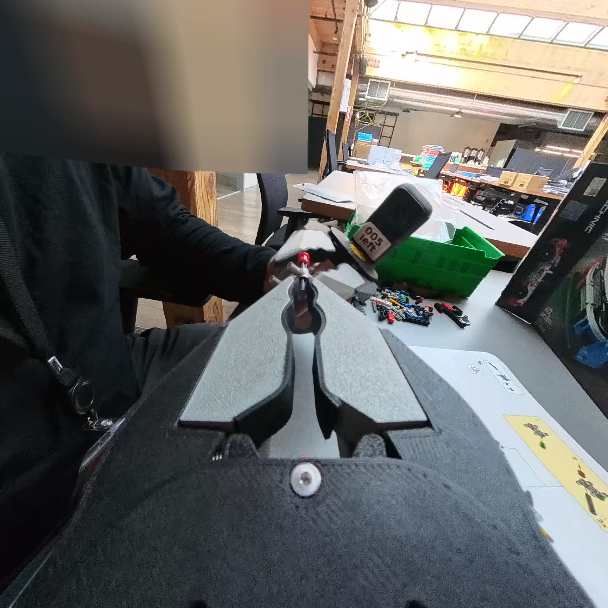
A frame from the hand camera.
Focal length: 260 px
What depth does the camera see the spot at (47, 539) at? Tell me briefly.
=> In this image, the depth of the spot at (47, 539) is roughly 8.7 inches.
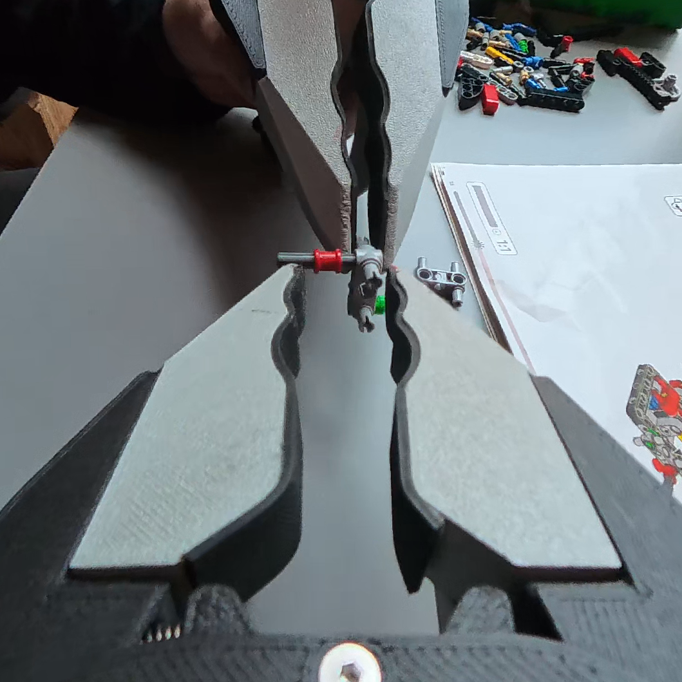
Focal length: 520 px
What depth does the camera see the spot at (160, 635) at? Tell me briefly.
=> In this image, the depth of the spot at (160, 635) is roughly 2.4 inches.
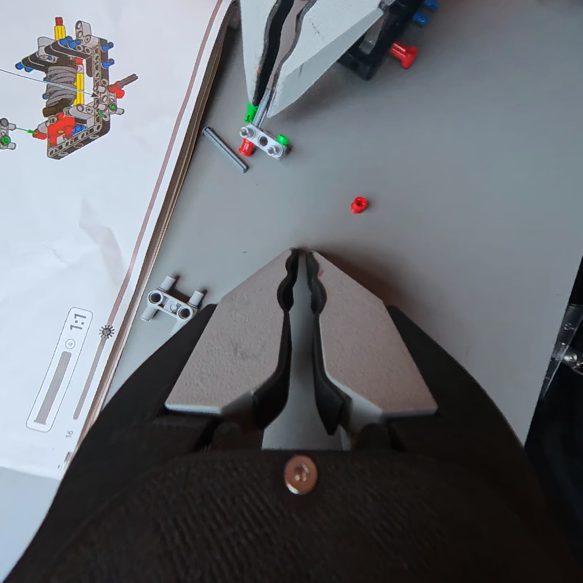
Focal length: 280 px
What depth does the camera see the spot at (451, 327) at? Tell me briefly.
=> In this image, the depth of the spot at (451, 327) is roughly 6.1 inches.
